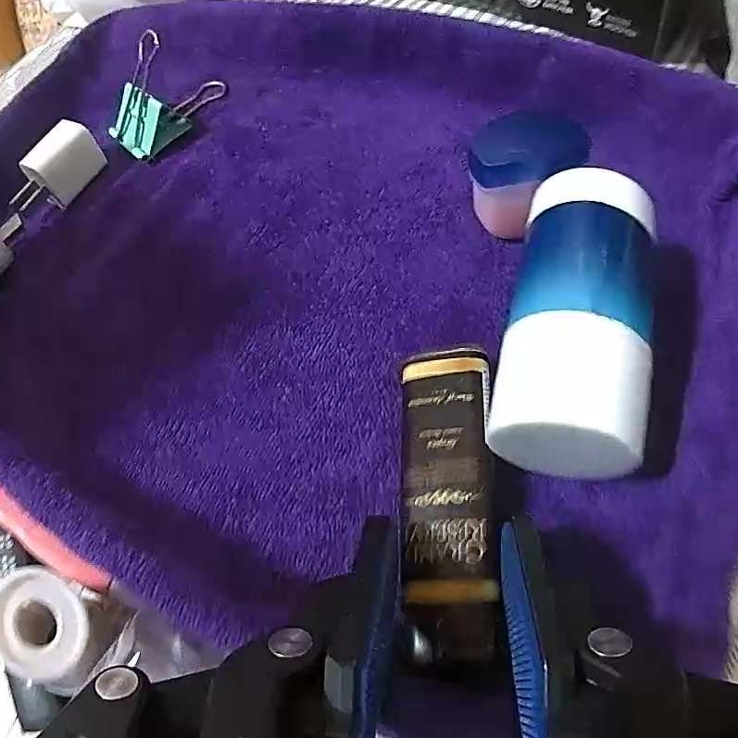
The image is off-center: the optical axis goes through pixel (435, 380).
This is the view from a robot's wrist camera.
What translation vector, in centimetres, points from the camera to the tape roll? Axes: x right, y up, z backward.
=> (-9.8, -5.6, -10.1)
Camera-frame coordinates of the blue-and-white bottle (x right, y up, z backward), in centimetres?
=> (2.7, 1.4, -11.8)
Estimate the camera-relative 3D coordinates of the blue lid. Units: centimetres. Axes: x right, y up, z backward.
=> (2.0, 5.8, -14.8)
camera frame is x right, y up, z backward. where is the black-and-gold tube, in centimetres?
=> (-0.1, -2.1, -12.9)
